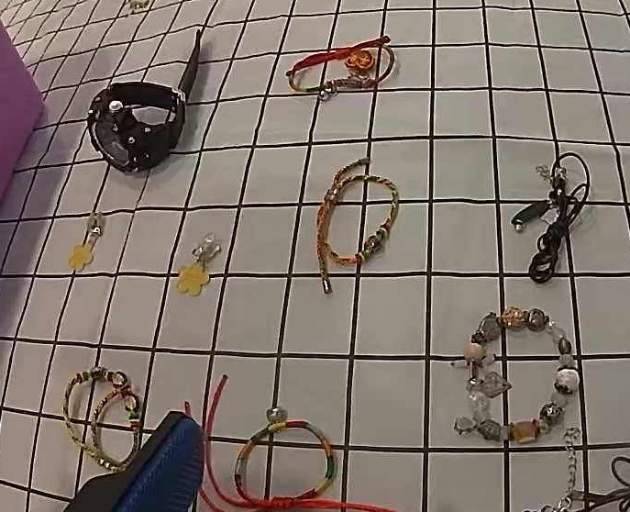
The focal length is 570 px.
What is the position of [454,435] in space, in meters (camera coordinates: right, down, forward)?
(0.065, 0.086, 0.255)

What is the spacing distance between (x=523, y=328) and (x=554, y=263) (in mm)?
40

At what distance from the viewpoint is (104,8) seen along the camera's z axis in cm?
52.0

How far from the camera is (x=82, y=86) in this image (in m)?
0.458

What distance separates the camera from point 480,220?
12.10 inches

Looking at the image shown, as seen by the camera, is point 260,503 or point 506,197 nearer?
point 260,503

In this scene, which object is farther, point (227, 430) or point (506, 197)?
point (506, 197)

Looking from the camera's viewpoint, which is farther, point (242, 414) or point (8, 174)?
point (8, 174)

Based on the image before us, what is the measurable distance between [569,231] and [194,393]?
0.226 m

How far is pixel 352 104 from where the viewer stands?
37.1 cm

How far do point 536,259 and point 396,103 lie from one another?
146 millimetres

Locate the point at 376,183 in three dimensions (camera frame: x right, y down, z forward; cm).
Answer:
(3.6, -4.3, 33.5)

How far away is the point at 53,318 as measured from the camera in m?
0.343

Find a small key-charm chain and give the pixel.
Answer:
(561, 509)

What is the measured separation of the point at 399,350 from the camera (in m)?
0.282

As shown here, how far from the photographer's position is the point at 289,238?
1.081 ft

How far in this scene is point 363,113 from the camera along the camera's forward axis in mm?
365

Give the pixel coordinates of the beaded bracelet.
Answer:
(516, 375)

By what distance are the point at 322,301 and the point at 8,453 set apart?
0.738 ft
